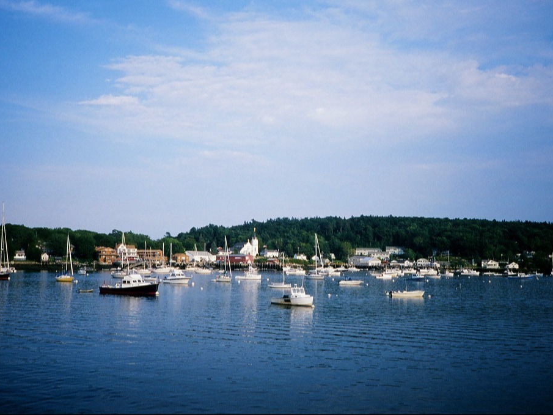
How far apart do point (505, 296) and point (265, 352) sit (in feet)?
192

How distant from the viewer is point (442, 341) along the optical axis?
1381 inches

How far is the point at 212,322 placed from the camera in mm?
43509

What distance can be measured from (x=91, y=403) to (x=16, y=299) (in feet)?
151

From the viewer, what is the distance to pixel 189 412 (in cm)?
1912

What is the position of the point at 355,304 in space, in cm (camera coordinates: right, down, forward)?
(932, 1135, 6200)

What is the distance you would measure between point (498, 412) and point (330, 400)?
6.22 m

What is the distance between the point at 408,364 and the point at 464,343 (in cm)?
883

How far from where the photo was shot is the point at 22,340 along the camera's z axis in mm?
32935

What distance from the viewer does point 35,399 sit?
20266 millimetres

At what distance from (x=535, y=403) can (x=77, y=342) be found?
25291 millimetres

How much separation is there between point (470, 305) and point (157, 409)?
50.3 metres

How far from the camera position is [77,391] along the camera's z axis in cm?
2145

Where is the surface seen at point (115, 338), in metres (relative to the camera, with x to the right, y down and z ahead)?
(-10.50, 8.52, 34.24)

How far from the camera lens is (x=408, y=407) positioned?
66.0 feet

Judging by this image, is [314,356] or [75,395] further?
[314,356]

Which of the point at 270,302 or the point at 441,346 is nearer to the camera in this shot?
the point at 441,346

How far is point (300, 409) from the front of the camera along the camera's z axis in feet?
64.5

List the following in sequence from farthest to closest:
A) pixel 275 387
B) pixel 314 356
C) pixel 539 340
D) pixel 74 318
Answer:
pixel 74 318, pixel 539 340, pixel 314 356, pixel 275 387

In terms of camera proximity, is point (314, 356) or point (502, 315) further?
point (502, 315)

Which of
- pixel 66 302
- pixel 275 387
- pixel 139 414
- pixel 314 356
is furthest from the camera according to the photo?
pixel 66 302

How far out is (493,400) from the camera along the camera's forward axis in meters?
21.2

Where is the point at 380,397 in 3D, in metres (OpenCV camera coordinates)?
(4.23, 7.69, 21.38)
